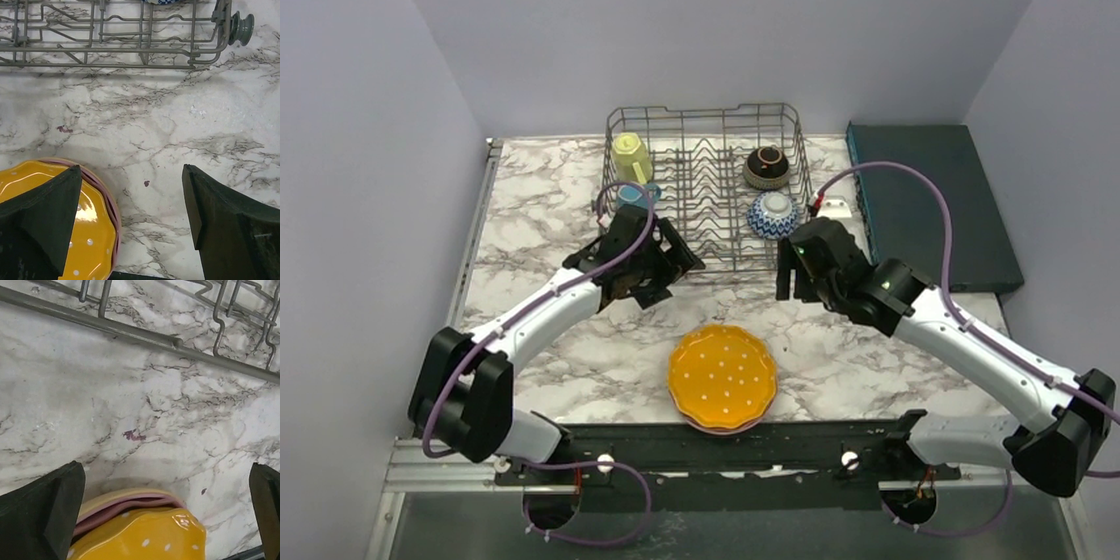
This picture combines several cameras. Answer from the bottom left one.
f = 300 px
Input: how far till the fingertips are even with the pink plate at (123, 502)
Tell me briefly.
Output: The axial distance from the jaws to the pink plate at (123, 502) is 1.4 in.
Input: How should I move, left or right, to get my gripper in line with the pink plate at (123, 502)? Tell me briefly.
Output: Aligning the TCP with the pink plate at (123, 502) requires a shift to the left.
